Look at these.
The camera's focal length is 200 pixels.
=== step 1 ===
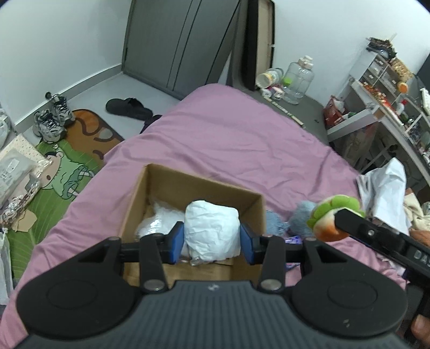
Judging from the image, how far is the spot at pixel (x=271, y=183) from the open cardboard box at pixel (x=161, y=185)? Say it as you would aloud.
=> twenty-four centimetres
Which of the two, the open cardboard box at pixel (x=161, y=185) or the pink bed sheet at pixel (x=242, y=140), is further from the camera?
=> the pink bed sheet
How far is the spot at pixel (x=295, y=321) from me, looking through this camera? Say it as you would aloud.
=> four centimetres
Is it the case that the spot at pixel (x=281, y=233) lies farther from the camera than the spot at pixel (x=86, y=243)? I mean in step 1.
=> yes
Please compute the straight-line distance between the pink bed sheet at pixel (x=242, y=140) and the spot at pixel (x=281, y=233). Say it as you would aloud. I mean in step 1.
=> twenty-three centimetres
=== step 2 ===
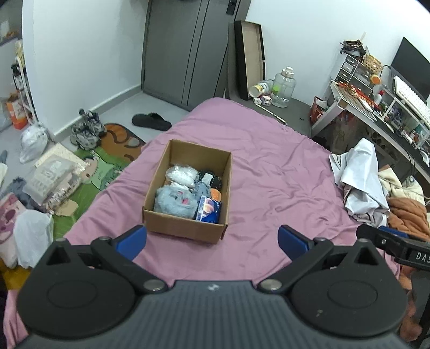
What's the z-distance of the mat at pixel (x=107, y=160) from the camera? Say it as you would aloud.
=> one hundred five centimetres
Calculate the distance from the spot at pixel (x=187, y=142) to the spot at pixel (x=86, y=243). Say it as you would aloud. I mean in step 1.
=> twenty-six centimetres
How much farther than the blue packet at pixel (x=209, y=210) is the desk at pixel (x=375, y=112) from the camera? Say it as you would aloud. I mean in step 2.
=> thirty-two centimetres
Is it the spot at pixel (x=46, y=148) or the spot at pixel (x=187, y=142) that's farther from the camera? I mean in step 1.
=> the spot at pixel (x=46, y=148)
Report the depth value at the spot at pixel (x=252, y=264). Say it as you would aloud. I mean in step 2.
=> forty centimetres
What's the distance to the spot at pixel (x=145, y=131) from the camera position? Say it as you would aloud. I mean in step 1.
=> thirty-eight centimetres
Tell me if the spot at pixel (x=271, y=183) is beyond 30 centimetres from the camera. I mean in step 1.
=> yes
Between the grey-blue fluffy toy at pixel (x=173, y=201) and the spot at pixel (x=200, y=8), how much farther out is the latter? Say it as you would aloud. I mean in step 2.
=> fifty-nine centimetres
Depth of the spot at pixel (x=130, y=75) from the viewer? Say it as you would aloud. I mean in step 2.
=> one hundred forty centimetres
